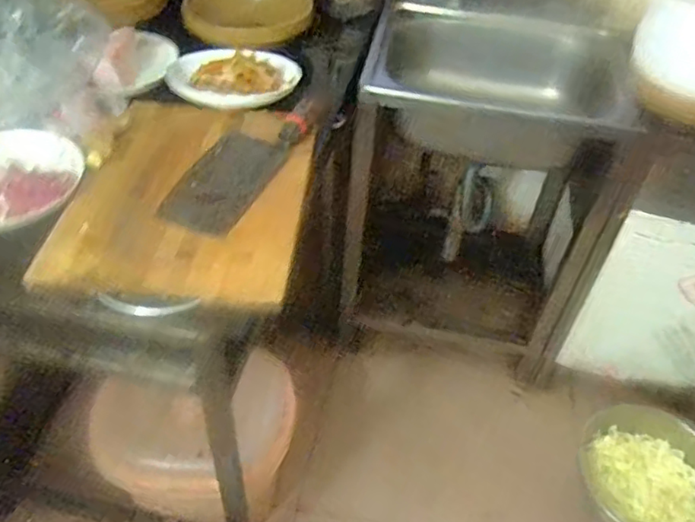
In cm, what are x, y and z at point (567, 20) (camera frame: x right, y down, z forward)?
(50.2, -54.9, 139.6)

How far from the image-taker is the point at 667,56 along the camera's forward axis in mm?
982

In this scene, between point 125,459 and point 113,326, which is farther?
point 125,459

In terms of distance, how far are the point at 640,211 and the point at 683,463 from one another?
66.0 centimetres

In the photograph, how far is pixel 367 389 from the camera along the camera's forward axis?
1.475m

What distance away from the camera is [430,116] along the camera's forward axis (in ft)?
3.632

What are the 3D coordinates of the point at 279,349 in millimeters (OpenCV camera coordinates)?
(-158, 206, 1422)

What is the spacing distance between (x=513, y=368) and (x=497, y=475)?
0.931ft

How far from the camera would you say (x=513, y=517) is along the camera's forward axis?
1.403 meters

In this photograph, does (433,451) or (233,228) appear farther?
(433,451)

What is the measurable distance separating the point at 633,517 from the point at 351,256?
34.28 inches

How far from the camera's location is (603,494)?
52.96 inches

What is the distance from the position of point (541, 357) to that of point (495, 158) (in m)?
0.645

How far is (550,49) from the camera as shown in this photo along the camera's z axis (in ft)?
4.429

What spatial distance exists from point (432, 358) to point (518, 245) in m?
0.404

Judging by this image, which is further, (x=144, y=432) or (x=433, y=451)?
(x=433, y=451)

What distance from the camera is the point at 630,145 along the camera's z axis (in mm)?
1106

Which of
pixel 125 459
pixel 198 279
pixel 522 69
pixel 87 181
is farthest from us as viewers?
pixel 522 69

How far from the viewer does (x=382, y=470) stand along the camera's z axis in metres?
1.371

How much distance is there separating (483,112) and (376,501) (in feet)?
2.749

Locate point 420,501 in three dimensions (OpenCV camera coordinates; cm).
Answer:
(16.3, 53.5, 135.9)

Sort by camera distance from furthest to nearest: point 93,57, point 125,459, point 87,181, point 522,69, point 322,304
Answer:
point 322,304
point 522,69
point 125,459
point 93,57
point 87,181

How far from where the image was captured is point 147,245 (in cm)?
71.0
